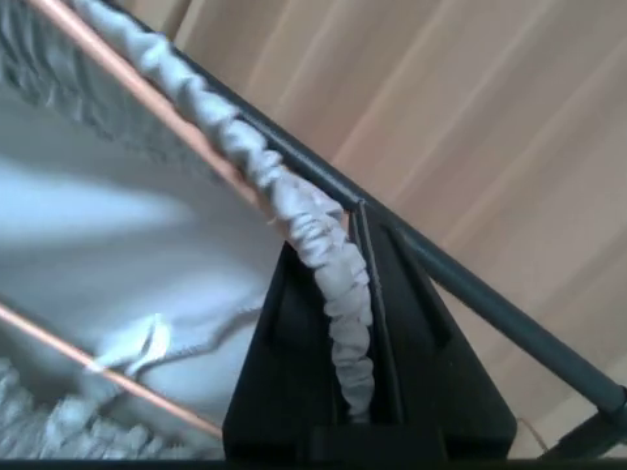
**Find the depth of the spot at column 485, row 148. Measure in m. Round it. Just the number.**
0.46

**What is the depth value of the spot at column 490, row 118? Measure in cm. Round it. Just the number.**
44

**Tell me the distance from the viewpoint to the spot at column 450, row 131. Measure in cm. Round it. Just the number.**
46

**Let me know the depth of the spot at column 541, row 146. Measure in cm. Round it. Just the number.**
45

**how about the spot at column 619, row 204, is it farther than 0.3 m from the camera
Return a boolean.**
true

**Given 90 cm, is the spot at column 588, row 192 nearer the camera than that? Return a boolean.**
true

